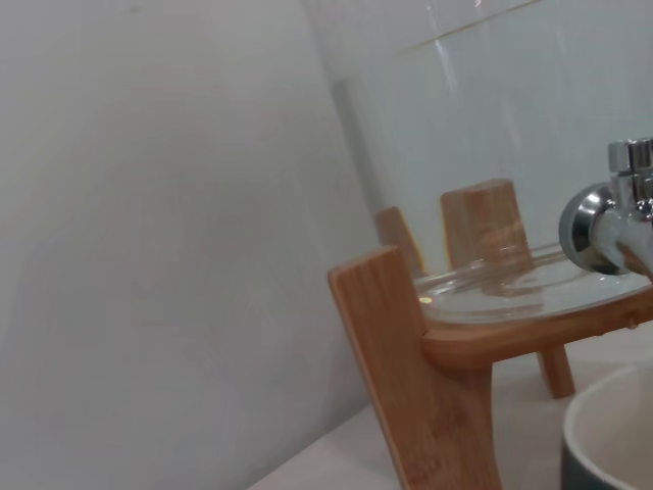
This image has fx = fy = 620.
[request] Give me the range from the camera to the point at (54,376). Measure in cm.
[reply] roughly 36.1 cm
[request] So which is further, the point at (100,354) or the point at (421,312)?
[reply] the point at (100,354)
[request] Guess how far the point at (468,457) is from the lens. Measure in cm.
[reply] roughly 29.1 cm
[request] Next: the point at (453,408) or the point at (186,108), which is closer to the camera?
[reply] the point at (453,408)
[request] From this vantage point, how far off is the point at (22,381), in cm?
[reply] roughly 35.0 cm
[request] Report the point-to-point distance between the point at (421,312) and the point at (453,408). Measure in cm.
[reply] roughly 4.8 cm
